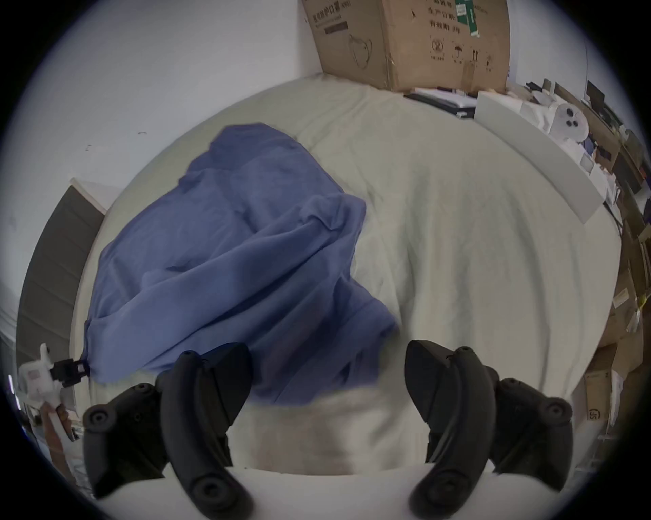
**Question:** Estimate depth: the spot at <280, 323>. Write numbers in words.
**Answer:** sixteen centimetres

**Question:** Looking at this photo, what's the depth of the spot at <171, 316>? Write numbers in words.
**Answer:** sixteen centimetres

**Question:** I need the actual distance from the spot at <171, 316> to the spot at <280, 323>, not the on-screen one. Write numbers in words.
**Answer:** twelve centimetres

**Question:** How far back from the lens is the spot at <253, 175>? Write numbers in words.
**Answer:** twenty-one centimetres

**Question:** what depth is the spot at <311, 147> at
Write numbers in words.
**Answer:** twenty-three centimetres

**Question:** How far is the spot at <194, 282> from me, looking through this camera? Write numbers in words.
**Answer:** sixteen centimetres

